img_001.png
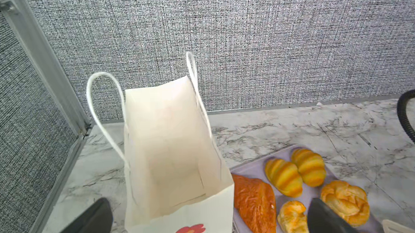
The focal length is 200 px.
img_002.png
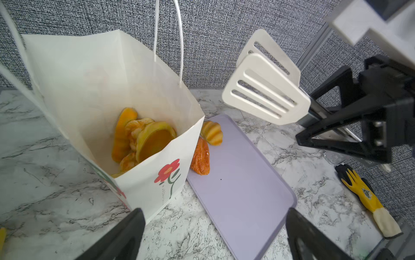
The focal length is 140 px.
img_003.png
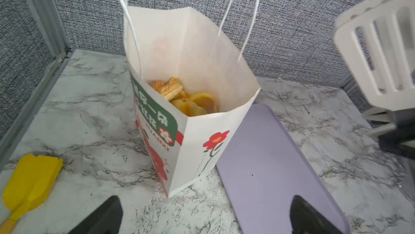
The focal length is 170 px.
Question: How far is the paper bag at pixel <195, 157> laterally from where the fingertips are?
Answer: 9mm left.

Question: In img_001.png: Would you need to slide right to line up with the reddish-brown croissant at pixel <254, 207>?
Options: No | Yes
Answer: Yes

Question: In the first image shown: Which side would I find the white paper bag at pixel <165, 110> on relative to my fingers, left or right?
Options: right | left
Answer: left

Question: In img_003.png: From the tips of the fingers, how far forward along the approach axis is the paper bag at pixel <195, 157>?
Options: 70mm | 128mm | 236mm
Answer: 128mm

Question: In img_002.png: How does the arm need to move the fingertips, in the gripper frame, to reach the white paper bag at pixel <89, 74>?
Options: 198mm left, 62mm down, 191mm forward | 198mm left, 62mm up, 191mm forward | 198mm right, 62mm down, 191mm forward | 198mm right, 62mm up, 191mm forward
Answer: 198mm left, 62mm up, 191mm forward

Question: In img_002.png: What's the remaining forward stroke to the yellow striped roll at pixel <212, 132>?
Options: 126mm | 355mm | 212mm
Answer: 355mm

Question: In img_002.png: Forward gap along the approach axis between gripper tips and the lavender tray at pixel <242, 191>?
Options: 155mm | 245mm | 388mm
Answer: 245mm

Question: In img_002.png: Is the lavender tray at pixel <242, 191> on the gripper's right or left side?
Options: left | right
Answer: right

